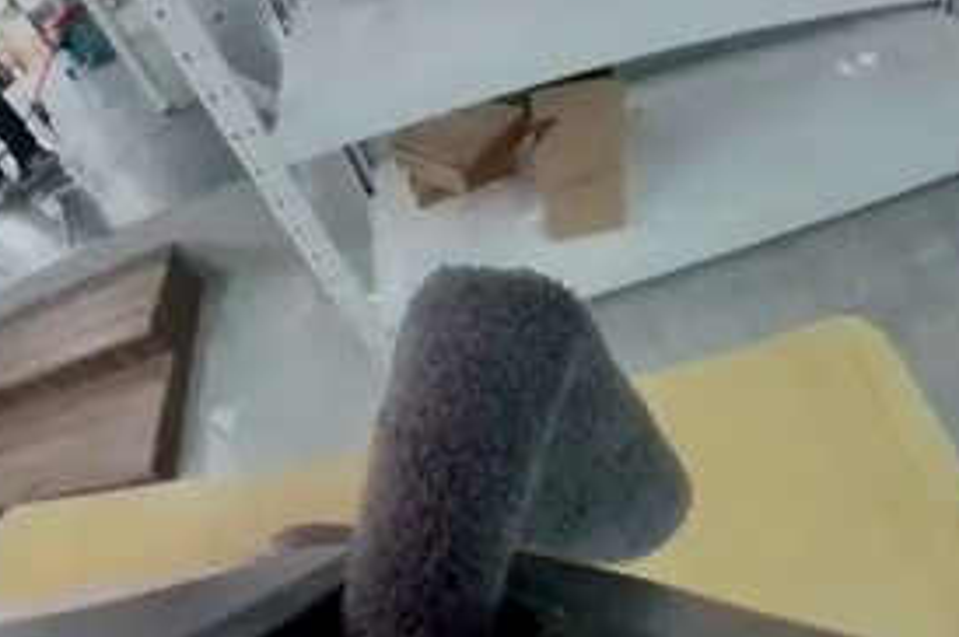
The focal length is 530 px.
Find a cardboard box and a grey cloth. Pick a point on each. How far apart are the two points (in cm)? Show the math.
Cardboard box: pixel (575, 117), depth ≈ 80.9 cm
Grey cloth: pixel (512, 435), depth ≈ 7.4 cm
Gap across the image ≈ 38.1 cm
Depth gap = 80.9 - 7.4 = 73.5 cm
Straight-line distance = √(gap across the image² + depth gap²) = √(38.1² + 73.5²) = 82.8 cm
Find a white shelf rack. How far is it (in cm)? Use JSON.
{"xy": [761, 141], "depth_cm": 105.5}
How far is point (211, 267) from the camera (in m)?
1.59
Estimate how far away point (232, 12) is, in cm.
260.0
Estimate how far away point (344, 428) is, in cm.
117.5
